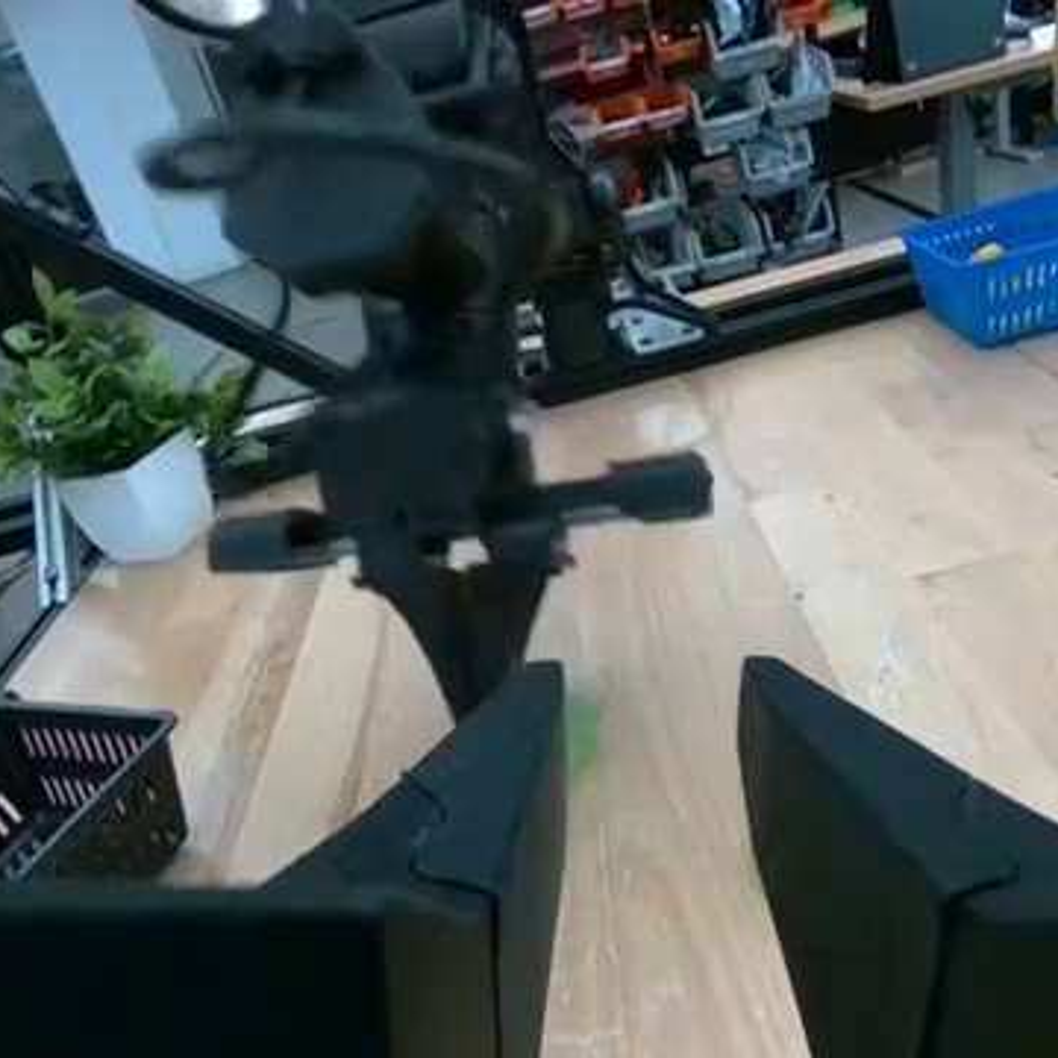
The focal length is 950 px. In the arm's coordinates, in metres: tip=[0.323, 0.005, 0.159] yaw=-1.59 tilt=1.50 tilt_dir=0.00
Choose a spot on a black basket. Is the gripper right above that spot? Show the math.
Black basket: at (36, 794)
Spot straight below the gripper: below the picture
Error right in the picture ≈ -0.273 m
Error up in the picture ≈ 0.221 m
Picture right, in the arm's axes = (cos(yaw), sin(yaw)) = (cos(-1.59), sin(-1.59)) = (-0.019, -1.000)
Picture up, in the arm's axes = (-sin(yaw), cos(yaw)) = (1.000, -0.019)
Move = error right × picture right + error up × picture up = -0.273 × (-0.019, -1.000) + 0.221 × (1.000, -0.019) = (0.226, 0.269) m
New position = tip + move = (0.323, 0.005) + (0.226, 0.269) = (0.549, 0.274) m
Length of the move = √(0.226² + 0.269²) = 0.351 m
Lined up (within 0.02 m)? 0.351 ≥ 0.02, so no
